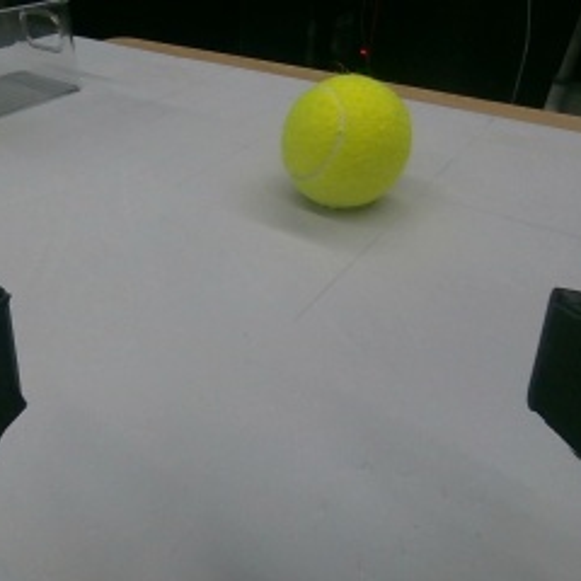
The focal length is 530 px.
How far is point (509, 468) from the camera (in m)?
0.158
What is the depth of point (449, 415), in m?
0.174
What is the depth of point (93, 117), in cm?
40.2
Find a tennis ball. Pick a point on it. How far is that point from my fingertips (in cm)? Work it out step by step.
Where the fingertips would meet: pixel (270, 321), depth ≈ 11.2 cm
Tennis ball: pixel (344, 141), depth ≈ 24.3 cm
Forward = object depth - fingertip depth = 24.3 - 11.2 = 13.1 cm
Right of the fingertips ≈ 4.5 cm
Down from the fingertips ≈ -7.5 cm
Straight-line distance = √(forward² + right² + down²) = √(13.1² + 4.5² + (-7.5)²) = 15.8 cm
